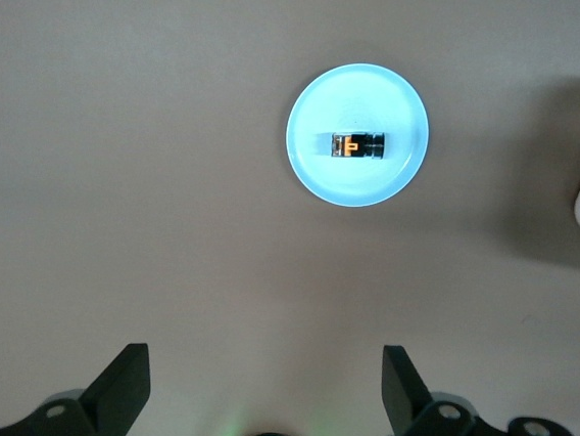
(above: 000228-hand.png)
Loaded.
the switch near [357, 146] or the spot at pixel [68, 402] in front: spot at pixel [68, 402]
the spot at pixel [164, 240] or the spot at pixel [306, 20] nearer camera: spot at pixel [306, 20]
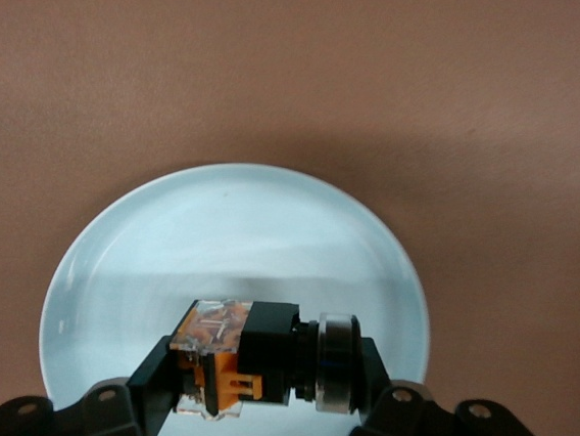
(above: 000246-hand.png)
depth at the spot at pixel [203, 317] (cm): 15.4
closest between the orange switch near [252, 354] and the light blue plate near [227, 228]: orange switch
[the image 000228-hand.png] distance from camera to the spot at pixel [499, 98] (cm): 51.5
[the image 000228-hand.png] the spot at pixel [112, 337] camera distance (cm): 65.2
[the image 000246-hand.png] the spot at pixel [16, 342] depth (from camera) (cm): 20.2
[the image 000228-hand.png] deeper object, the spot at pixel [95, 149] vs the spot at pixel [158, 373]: spot at pixel [158, 373]
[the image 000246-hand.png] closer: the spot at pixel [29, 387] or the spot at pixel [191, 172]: spot at pixel [191, 172]
